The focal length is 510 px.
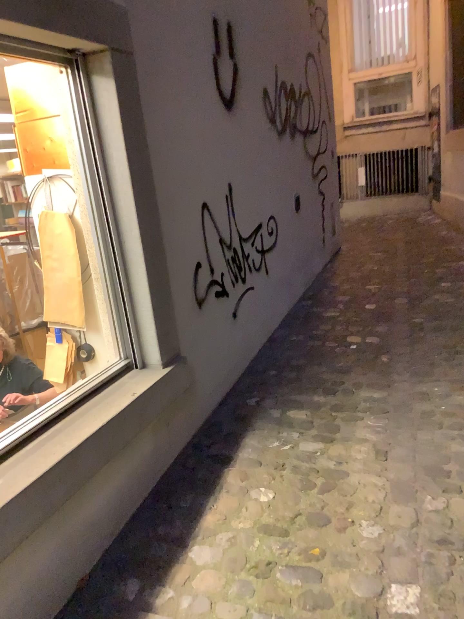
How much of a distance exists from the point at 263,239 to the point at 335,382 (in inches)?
40.9

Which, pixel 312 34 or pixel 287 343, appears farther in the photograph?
pixel 312 34

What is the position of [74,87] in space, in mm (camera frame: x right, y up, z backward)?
(-540, 746, -1775)

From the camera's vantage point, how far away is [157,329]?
6.66 feet

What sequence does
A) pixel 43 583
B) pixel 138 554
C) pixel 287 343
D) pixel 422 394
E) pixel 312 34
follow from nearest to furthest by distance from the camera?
pixel 43 583 < pixel 138 554 < pixel 422 394 < pixel 287 343 < pixel 312 34

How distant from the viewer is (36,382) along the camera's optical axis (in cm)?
160

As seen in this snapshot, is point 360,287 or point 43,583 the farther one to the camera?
point 360,287

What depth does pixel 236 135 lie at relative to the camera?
9.11 ft

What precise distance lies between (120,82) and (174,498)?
1.49m

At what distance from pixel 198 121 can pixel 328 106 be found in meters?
2.94

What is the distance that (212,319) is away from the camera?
2.51m

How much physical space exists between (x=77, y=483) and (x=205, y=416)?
0.92m

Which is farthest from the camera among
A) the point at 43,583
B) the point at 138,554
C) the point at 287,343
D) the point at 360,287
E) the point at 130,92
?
the point at 360,287

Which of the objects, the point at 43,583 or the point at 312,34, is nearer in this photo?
the point at 43,583

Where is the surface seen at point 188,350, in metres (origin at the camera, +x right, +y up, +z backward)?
(-0.19, -0.21, -2.26)

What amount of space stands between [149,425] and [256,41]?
235cm

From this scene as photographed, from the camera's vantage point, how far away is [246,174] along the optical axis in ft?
9.54

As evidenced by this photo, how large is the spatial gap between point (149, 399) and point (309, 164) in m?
2.88

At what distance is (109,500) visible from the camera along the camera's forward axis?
5.66ft

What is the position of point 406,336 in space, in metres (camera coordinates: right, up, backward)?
(1.01, -0.19, -2.95)

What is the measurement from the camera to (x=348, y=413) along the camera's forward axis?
228 cm

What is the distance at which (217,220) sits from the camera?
101 inches

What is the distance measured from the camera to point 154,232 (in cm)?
198
